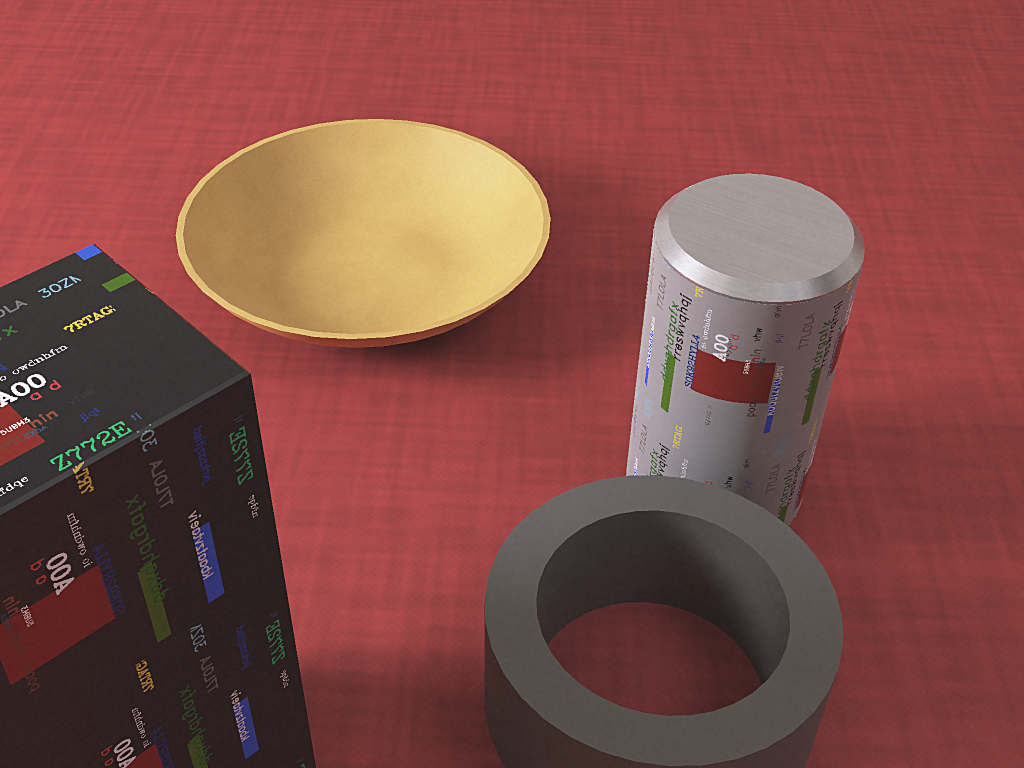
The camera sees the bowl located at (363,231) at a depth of 59.3 cm.
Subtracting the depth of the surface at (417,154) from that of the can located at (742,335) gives -21.9 cm.
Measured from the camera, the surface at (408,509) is 47.4 cm away.
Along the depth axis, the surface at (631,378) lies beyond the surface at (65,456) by 27.6 cm.
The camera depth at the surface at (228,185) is 58.1 cm.
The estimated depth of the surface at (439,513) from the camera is 47.3 cm.
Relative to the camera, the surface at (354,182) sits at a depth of 60.9 cm.
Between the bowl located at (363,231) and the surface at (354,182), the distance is 3.0 cm.
